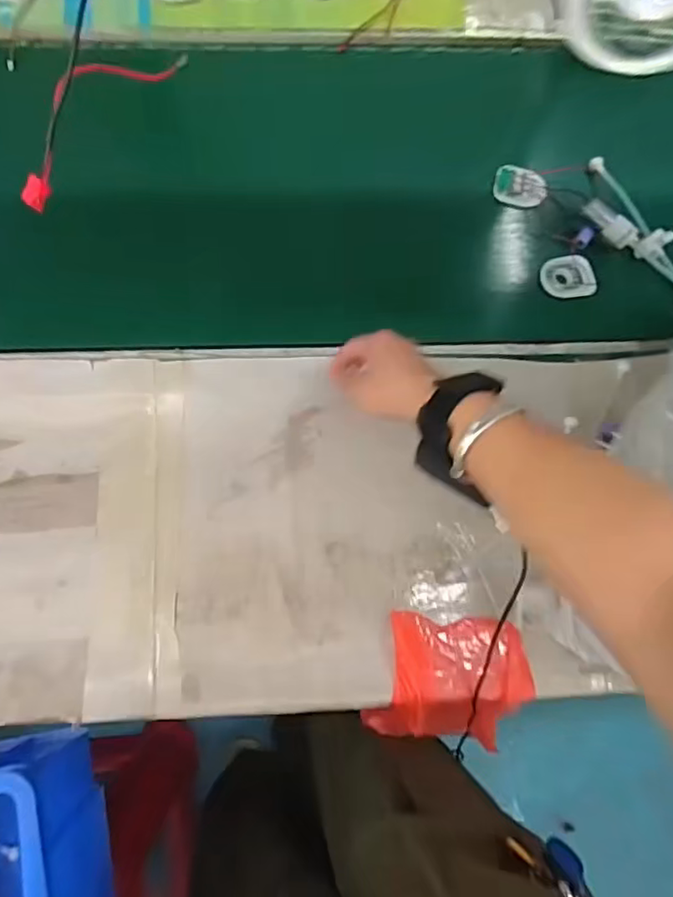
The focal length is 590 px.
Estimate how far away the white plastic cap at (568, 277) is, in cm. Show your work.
Endpoints: (538, 277), (596, 277)
Real size: about 6.5 cm
Size in the image = 596 - 538 = 58 px
Distance = focal length * real size / size in the image = 590 * 6.5 / 58 = 66.1 cm
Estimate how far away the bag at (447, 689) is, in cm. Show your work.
Endpoints: (363, 710), (516, 709)
Real size: about 14.3 cm
Size in the image = sqrt((516 - 363)^2 + (710 - 709)^2) = 153 px
Distance = focal length * real size / size in the image = 590 * 14.3 / 153 = 55.1 cm
